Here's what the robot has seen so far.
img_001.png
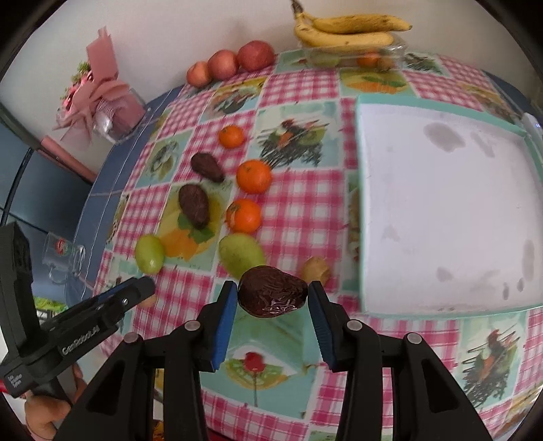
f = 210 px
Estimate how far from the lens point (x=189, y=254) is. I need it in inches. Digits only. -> 9.2
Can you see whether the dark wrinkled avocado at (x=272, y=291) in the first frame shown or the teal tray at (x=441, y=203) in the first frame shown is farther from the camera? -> teal tray
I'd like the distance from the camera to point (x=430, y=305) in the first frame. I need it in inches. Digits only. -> 5.2
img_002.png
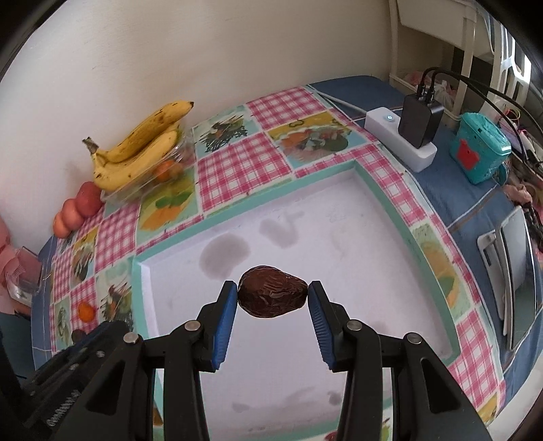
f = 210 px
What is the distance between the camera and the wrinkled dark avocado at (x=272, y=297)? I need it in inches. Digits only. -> 4.3
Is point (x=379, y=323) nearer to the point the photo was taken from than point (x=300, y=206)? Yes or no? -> yes
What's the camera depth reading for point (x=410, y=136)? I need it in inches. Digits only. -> 8.0
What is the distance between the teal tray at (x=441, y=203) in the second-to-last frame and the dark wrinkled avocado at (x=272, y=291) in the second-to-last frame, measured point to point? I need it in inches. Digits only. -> 7.1
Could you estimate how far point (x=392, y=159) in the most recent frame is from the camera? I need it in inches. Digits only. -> 9.0
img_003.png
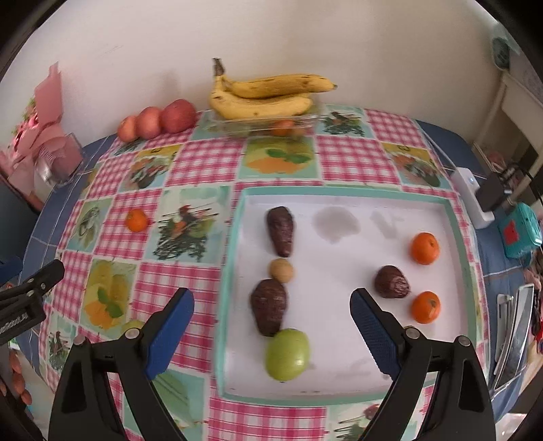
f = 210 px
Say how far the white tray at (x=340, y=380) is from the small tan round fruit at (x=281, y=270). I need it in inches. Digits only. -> 5.3
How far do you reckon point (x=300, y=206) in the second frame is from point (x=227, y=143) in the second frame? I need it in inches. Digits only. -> 7.4
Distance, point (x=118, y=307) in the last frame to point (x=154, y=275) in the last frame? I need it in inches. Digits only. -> 3.1
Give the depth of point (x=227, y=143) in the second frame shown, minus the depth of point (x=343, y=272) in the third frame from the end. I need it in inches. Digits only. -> 6.1
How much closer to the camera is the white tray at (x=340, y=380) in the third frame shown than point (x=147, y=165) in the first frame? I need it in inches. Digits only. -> 7.3
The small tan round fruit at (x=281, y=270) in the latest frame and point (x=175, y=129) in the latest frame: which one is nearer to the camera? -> small tan round fruit at (x=281, y=270) in the latest frame
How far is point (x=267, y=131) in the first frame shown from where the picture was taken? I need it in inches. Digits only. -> 10.2
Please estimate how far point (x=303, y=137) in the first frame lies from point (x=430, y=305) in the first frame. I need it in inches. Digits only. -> 9.0
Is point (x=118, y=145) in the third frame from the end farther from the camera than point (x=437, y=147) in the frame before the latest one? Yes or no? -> yes
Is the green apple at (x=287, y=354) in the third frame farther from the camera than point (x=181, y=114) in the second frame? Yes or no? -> no
